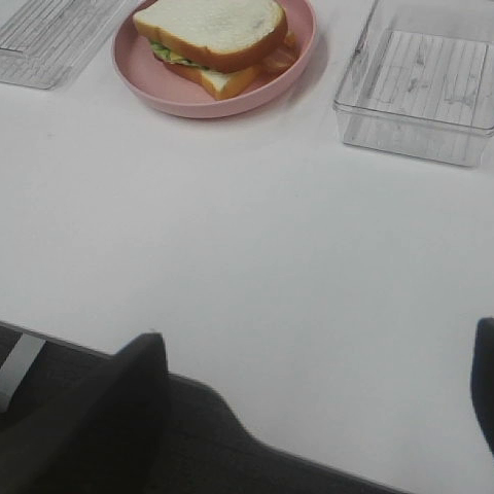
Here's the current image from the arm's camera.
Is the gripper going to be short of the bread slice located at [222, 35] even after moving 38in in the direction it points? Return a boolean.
False
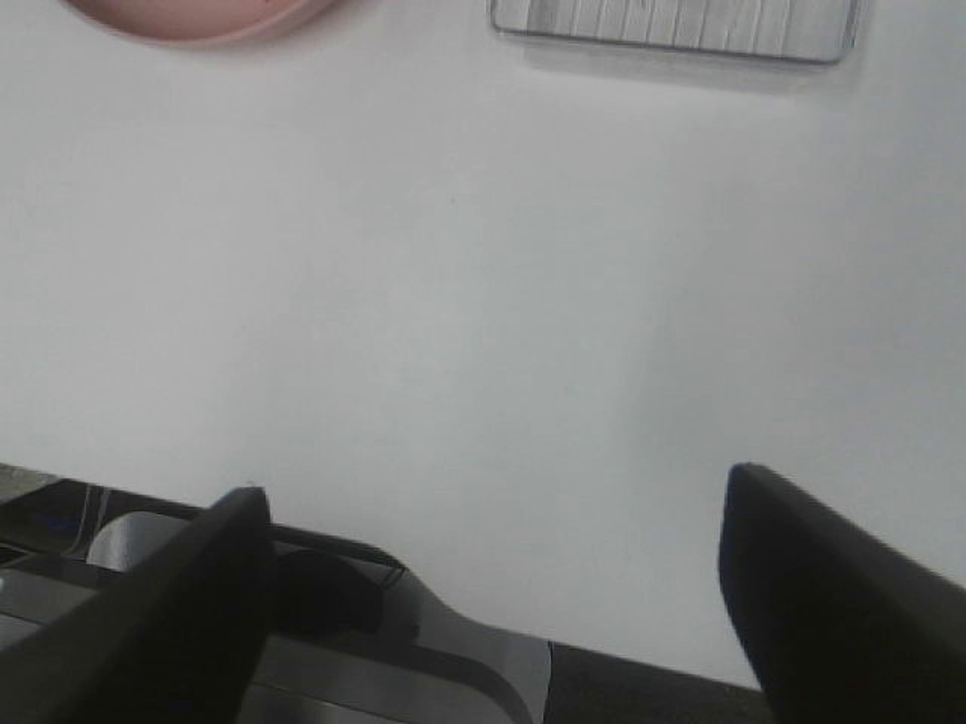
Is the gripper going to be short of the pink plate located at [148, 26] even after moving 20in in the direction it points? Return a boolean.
False
